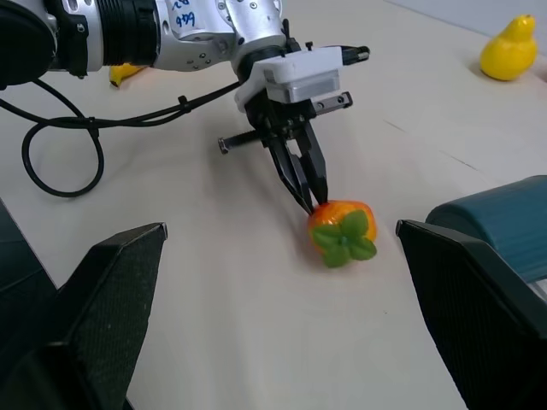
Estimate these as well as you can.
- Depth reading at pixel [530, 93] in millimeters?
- 449 mm
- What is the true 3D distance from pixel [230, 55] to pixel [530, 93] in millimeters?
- 423 mm
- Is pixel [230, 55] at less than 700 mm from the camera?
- Yes
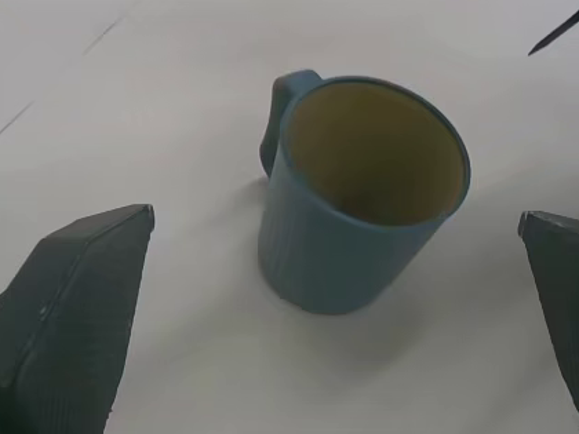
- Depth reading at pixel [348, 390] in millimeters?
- 244 mm
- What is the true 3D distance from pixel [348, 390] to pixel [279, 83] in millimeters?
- 143 mm
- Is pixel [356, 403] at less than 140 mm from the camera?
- No
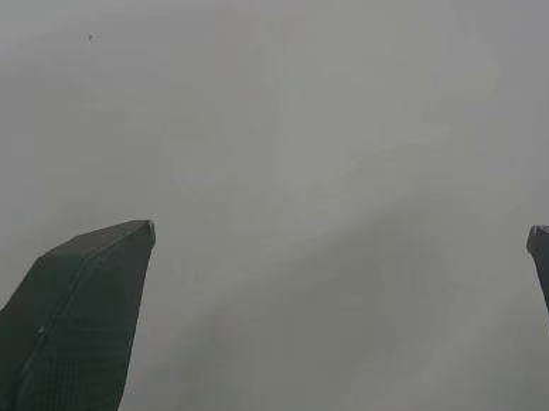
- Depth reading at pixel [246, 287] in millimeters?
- 122 mm
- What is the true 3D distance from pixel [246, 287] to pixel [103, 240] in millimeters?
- 44 mm
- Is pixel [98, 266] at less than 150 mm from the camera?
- Yes
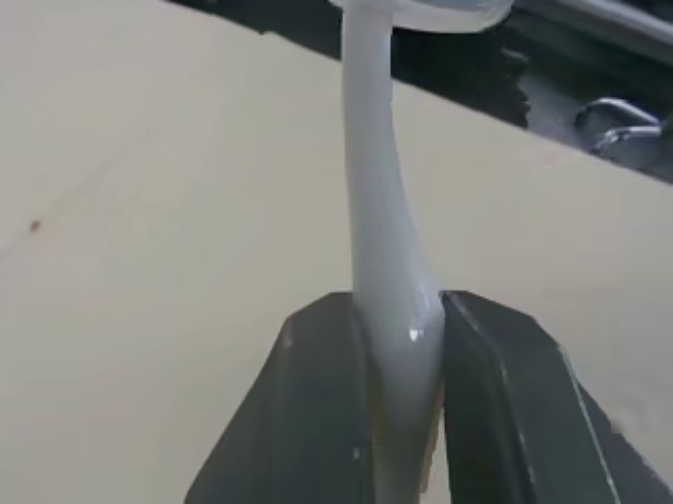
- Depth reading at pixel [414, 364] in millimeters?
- 89 mm
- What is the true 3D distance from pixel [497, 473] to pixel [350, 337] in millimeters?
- 21 mm
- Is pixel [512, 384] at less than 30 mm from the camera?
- No
